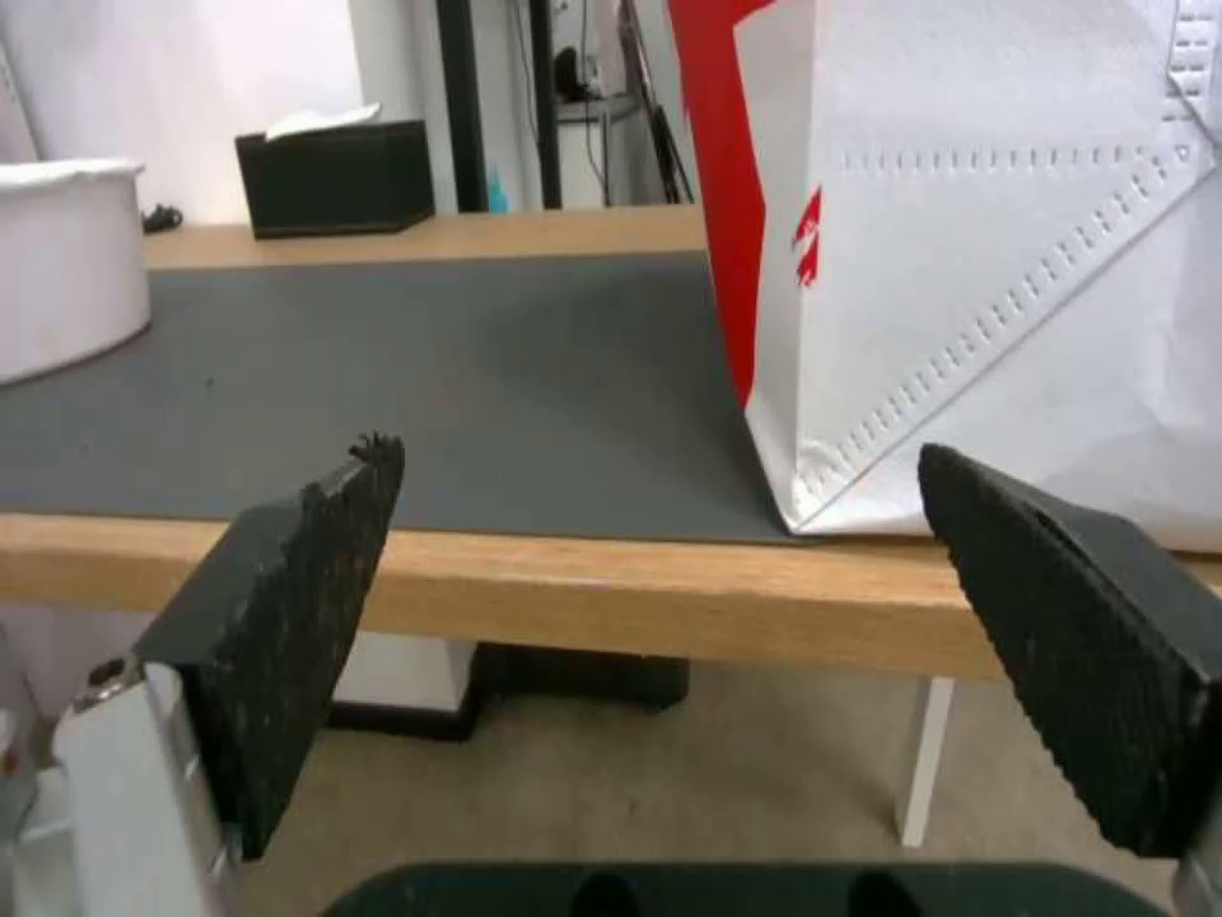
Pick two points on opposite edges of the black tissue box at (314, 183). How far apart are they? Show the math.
True span ≈ 22.5 cm
Edge pixels: (246, 190), (430, 173)
Span in pixels = √((430 - 246)² + (190 - 173)²) = 185 px
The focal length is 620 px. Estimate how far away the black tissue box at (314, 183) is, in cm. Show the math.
Distance from the camera = focal length × true span / span in pixels = 620 × 22.5 / 185 = 75.4 cm
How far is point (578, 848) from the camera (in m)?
1.022
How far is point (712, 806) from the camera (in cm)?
106.2
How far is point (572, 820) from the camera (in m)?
1.059
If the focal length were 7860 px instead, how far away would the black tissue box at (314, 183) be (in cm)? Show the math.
Distance from the camera = focal length × true span / span in pixels = 7860 × 22.5 / 185 = 955.9 cm
